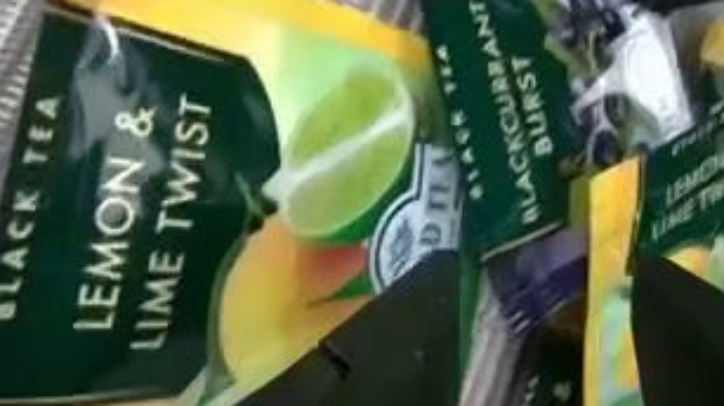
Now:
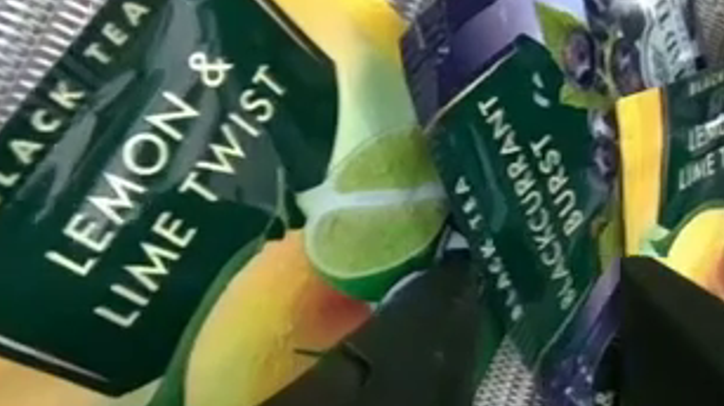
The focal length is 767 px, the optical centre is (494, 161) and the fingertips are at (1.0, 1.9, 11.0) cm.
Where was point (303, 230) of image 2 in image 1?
[278, 212]
